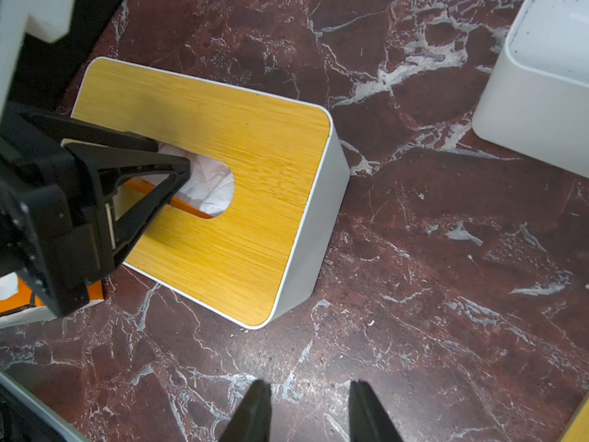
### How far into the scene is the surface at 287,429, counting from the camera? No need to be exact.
Around 25 cm.

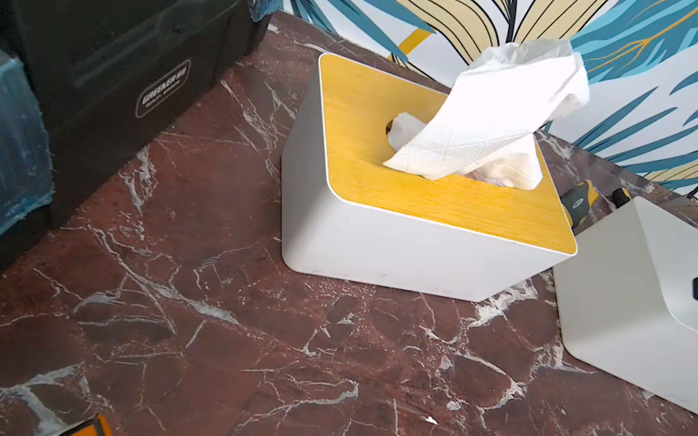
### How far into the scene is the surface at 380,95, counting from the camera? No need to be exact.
Around 31 cm.

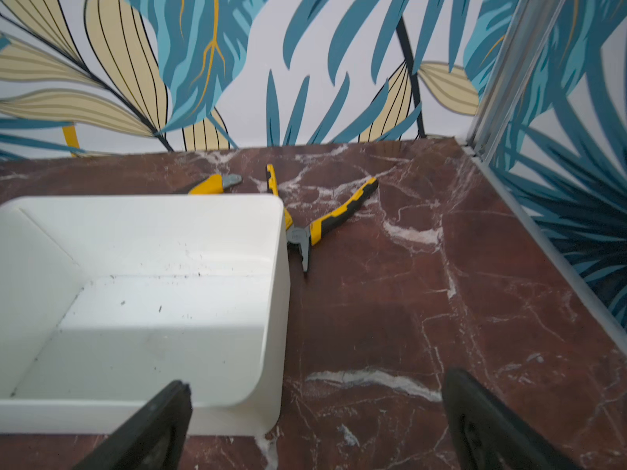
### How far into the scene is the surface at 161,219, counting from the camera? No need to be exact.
Around 22 cm.

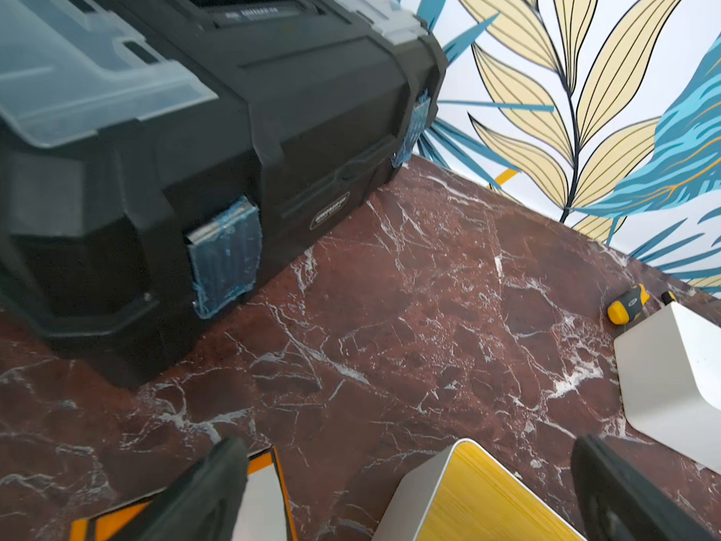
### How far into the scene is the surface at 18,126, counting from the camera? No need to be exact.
Around 15 cm.

